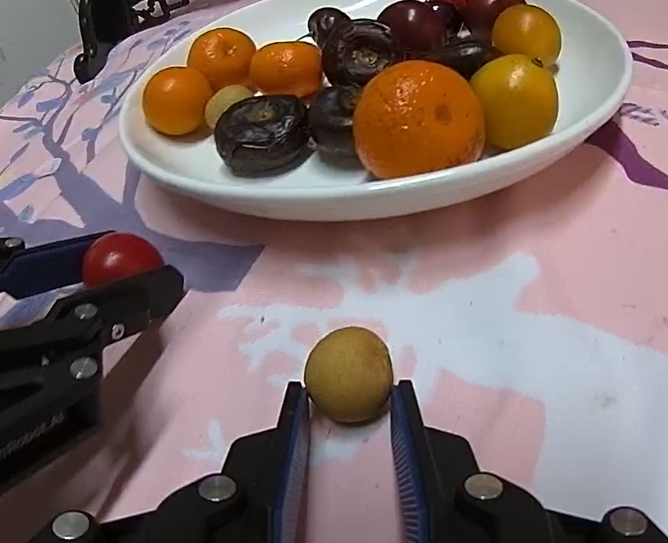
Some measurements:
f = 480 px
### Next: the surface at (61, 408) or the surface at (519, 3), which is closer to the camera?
The surface at (61, 408) is the nearer one.

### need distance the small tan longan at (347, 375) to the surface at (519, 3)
Straight line: 222 millimeters.

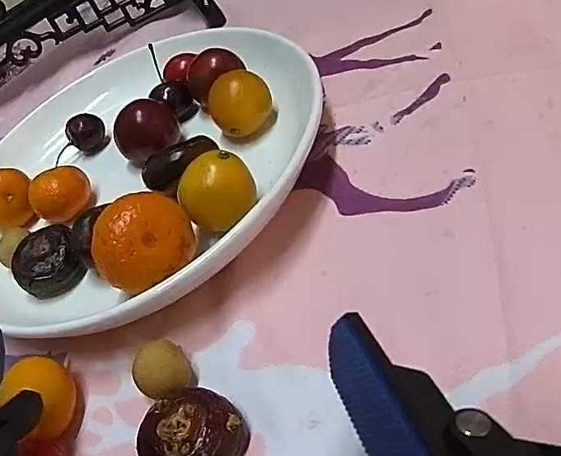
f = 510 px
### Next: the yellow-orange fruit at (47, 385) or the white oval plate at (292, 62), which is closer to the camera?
The yellow-orange fruit is the nearer one.

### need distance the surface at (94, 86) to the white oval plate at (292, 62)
Straight line: 175 millimeters.

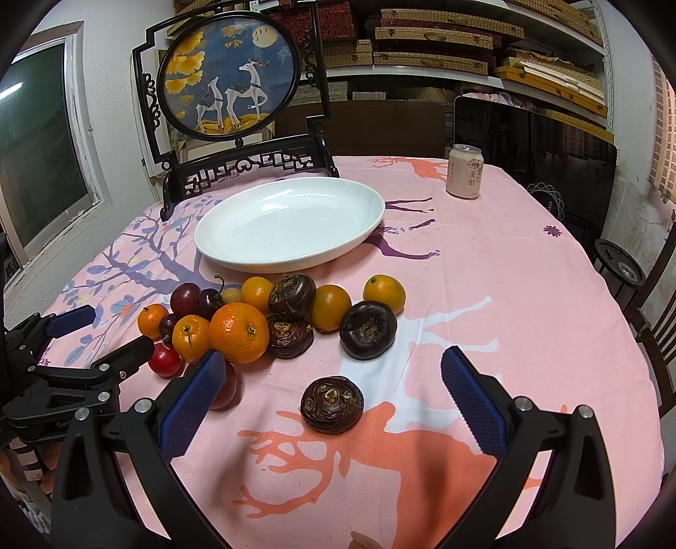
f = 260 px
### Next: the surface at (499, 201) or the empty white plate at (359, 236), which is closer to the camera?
The empty white plate at (359, 236) is the nearer one.

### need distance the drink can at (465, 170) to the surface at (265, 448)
Straight line: 460 millimeters.

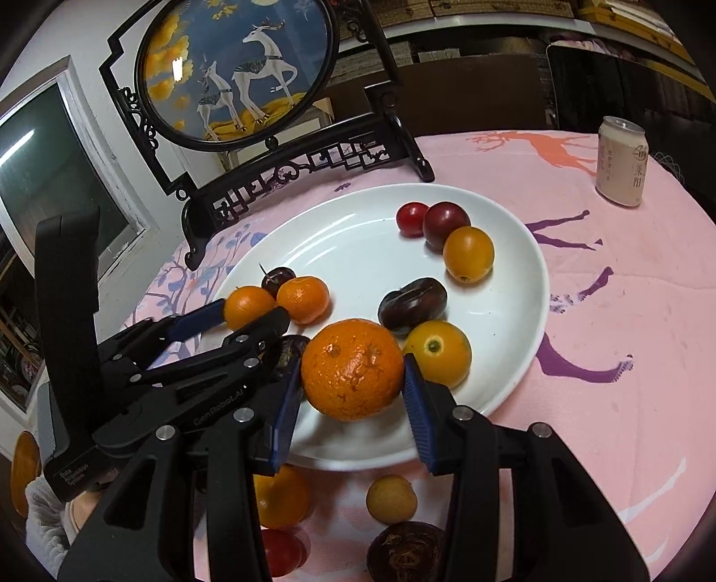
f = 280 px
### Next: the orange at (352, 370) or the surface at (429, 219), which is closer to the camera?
The orange at (352, 370) is the nearer one.

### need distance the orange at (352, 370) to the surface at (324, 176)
Straight line: 404 millimeters.

